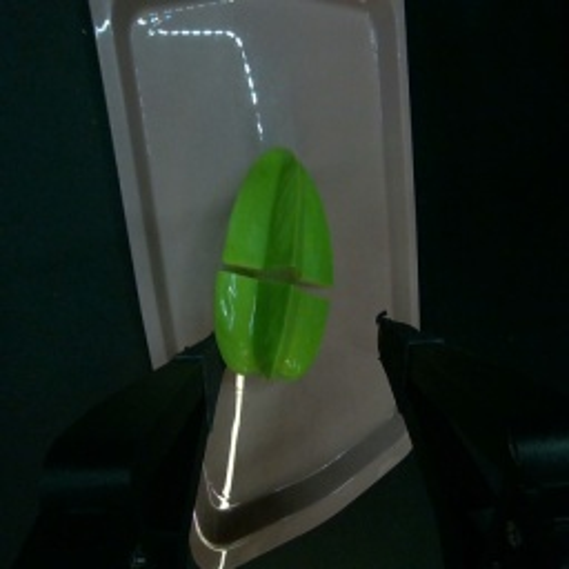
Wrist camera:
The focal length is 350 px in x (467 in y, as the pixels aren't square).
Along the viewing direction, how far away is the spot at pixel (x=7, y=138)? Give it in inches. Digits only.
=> 4.8
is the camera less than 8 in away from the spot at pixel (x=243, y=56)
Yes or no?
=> Yes.
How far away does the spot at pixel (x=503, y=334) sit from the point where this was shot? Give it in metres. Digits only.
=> 0.241
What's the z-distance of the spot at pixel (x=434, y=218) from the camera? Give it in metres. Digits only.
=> 0.203
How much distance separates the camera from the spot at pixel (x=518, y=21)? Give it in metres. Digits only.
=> 0.212
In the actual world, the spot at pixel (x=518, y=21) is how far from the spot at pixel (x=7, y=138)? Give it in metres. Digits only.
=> 0.271
